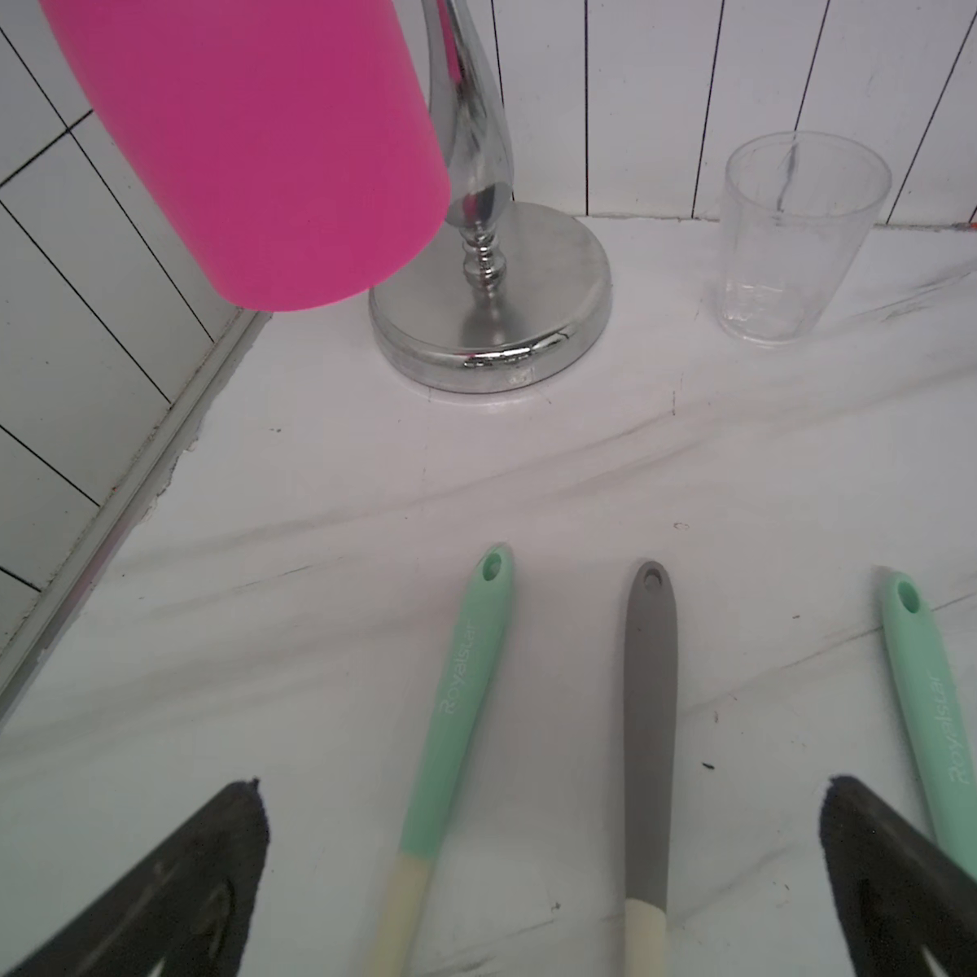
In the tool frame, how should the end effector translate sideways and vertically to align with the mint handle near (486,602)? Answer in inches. Go 0.7 in to the left and 1.9 in down.
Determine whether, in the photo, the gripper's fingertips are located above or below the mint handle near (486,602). In the photo, the gripper's fingertips are below the mint handle near (486,602).
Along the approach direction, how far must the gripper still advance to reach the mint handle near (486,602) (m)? Approximately 0.115 m.
